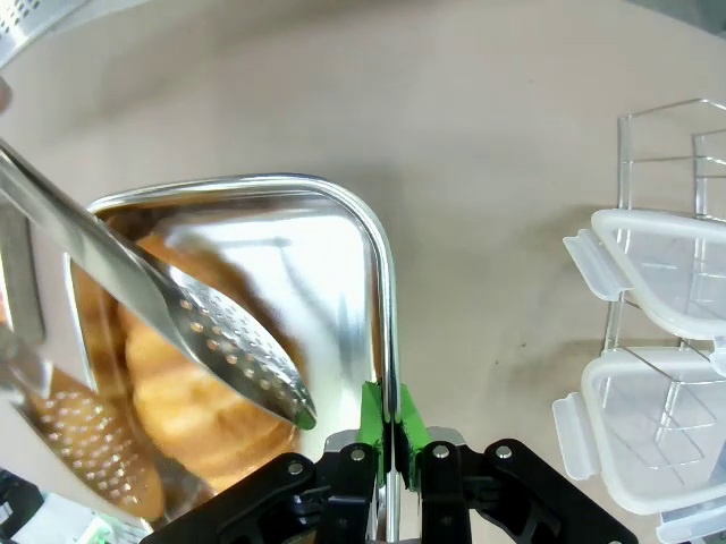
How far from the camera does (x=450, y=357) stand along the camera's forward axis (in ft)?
1.058

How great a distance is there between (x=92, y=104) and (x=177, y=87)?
101mm

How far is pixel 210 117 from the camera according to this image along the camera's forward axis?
0.985 ft

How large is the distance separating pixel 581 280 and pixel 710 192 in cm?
16.3

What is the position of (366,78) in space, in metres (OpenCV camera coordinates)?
(0.003, -0.154, 0.284)

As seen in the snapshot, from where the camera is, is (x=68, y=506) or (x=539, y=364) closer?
(x=539, y=364)

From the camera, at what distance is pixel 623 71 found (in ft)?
0.853

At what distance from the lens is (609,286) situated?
18.3cm

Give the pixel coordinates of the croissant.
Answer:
(194,409)

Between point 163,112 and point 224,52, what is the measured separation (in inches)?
2.86

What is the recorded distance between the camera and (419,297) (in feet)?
1.033

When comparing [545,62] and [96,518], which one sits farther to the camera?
[96,518]

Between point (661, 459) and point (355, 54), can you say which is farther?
point (661, 459)

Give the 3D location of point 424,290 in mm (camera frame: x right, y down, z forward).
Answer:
(47, 6, 313)

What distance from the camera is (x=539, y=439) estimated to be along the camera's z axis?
1.085 feet

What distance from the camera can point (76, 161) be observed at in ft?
1.044

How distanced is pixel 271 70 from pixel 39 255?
0.313m

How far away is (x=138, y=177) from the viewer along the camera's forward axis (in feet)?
1.036
